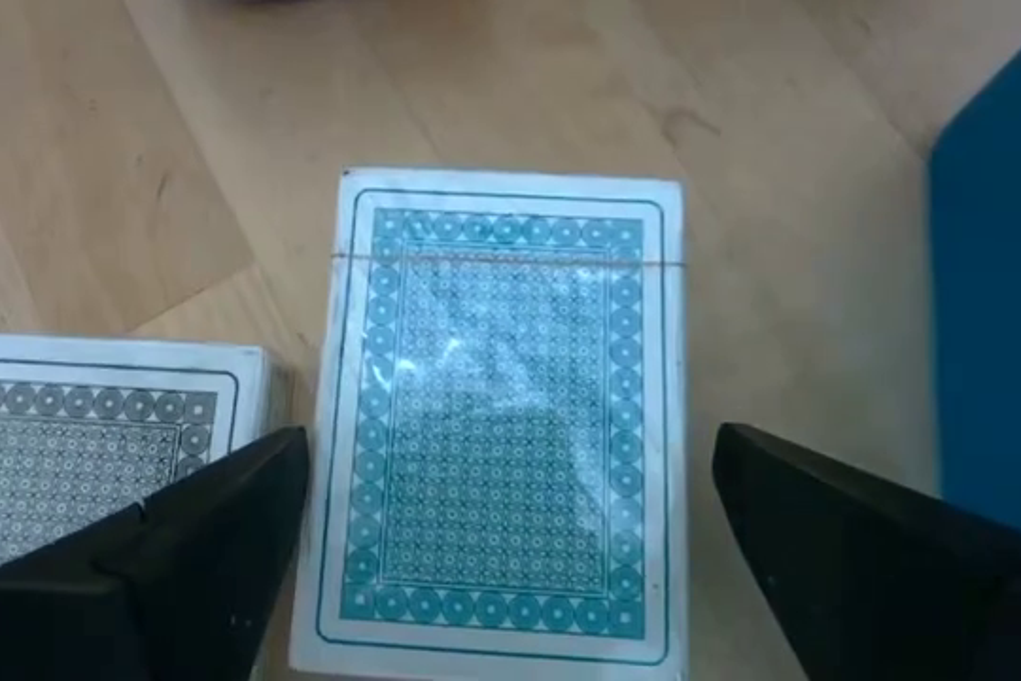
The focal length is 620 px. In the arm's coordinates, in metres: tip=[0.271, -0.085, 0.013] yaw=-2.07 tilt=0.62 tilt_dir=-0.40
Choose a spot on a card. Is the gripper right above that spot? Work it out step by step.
Card: at (496, 547)
Going straight down, the gripper lands at: (510, 446)
Offset right in the picture ≈ -0.003 m
Offset up in the picture ≈ -0.016 m
Picture right, in the arm's axes = (cos(yaw), sin(yaw)) = (cos(-2.07), sin(-2.07)) = (-0.479, -0.878)
Picture up, in the arm's axes = (-sin(yaw), cos(yaw)) = (0.878, -0.479)
Move = offset right · picture right + offset up · picture up = -0.003 · (-0.479, -0.878) + (-0.016) · (0.878, -0.479) = (-0.013, 0.010) m
Goal = tip + move = (0.271, -0.085) + (-0.013, 0.010) = (0.258, -0.075) m
Distance to move = √((-0.013)² + 0.010²) = 0.016 m
Lined up (within 0.02 m)? 0.016 < 0.02, so yes
